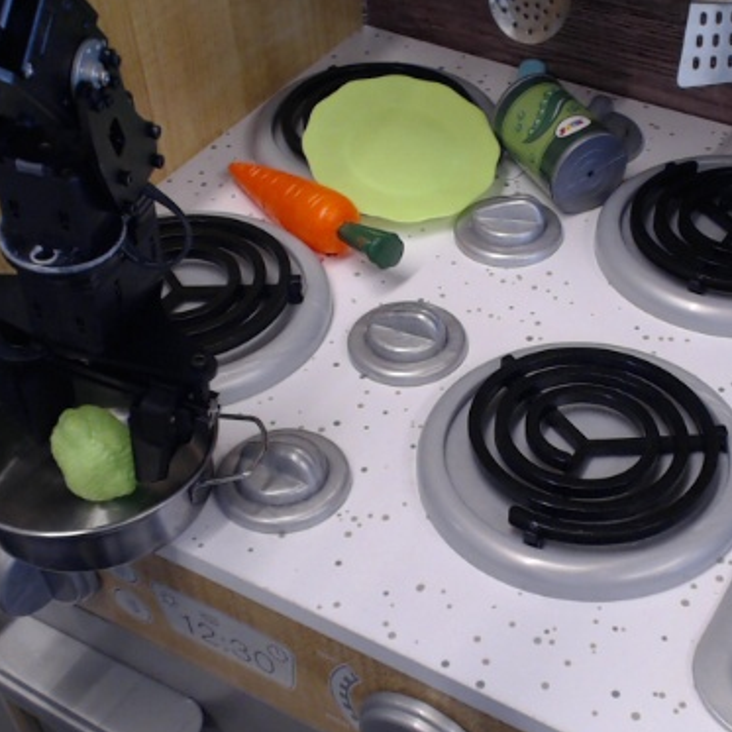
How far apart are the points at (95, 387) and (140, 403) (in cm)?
2.7
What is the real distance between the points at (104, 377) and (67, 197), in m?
0.087
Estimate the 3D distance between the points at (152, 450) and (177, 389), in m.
0.028
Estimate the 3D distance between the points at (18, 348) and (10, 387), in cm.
1.5
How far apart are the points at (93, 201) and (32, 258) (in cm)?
2.7
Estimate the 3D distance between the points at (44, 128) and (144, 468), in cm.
13.6
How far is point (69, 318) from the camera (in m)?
0.403
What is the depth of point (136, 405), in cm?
42.5
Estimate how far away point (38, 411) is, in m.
0.464
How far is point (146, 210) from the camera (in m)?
0.409
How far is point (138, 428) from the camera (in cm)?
43.1
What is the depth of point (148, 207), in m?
0.410
